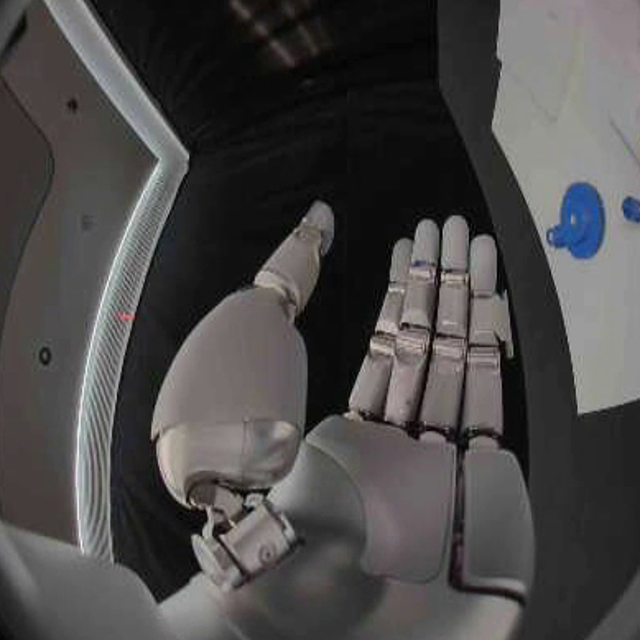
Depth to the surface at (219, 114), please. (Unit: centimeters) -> ~119.9 cm.
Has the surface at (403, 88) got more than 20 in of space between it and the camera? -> Yes.
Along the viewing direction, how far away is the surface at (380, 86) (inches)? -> ~35.2 in.
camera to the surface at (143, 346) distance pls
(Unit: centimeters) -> ~110.6 cm.
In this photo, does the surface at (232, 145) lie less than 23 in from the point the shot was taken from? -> No.
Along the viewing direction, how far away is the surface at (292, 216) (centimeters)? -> ~88.7 cm.
